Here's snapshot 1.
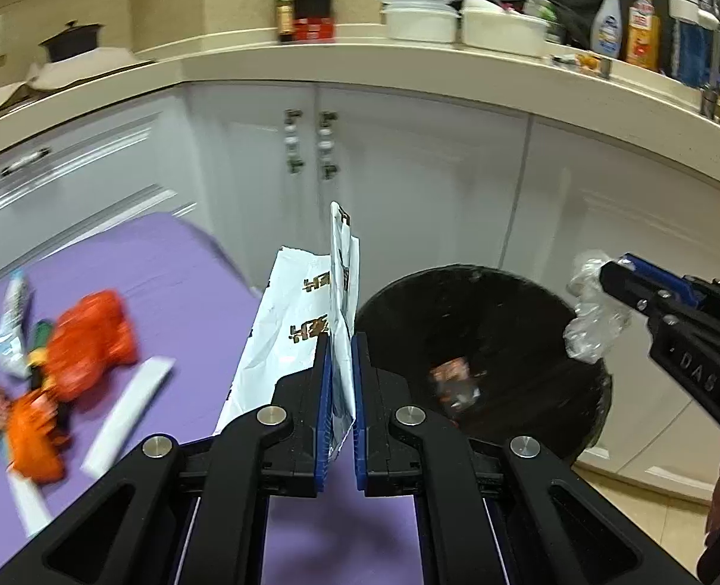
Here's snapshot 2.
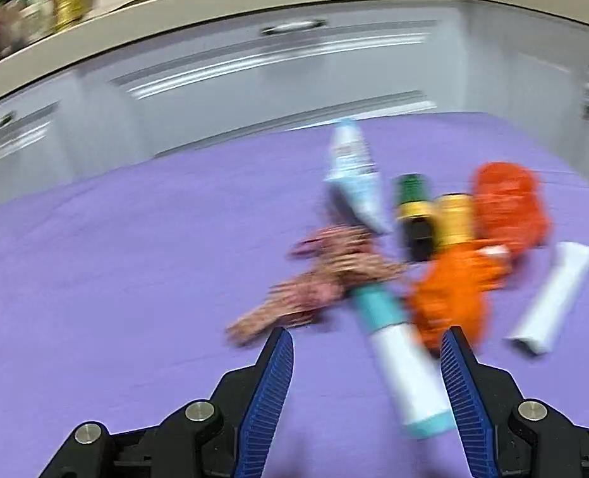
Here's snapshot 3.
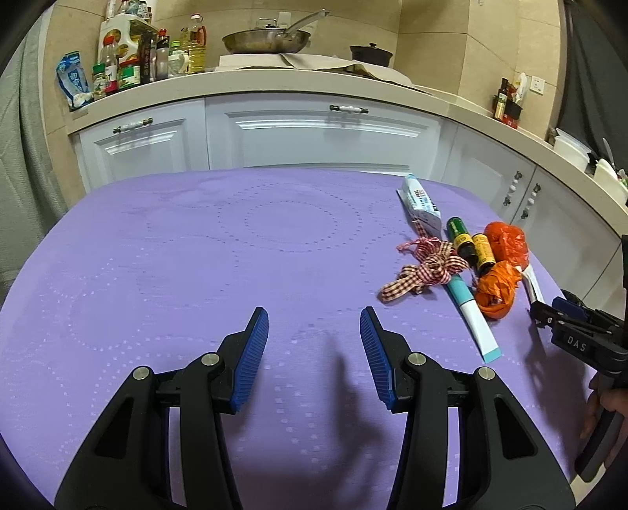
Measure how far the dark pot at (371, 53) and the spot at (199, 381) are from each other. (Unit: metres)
The distance is about 1.084 meters.

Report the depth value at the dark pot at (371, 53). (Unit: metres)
Roughly 0.700 meters from the viewpoint.

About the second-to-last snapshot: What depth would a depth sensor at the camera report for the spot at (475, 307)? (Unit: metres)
0.161 meters from the camera.

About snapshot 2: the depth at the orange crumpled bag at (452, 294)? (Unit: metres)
Roughly 0.163 meters.

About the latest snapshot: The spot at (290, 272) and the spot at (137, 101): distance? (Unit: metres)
Estimated: 0.604 meters.

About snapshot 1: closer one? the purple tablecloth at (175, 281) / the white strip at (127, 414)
The white strip is nearer the lens.

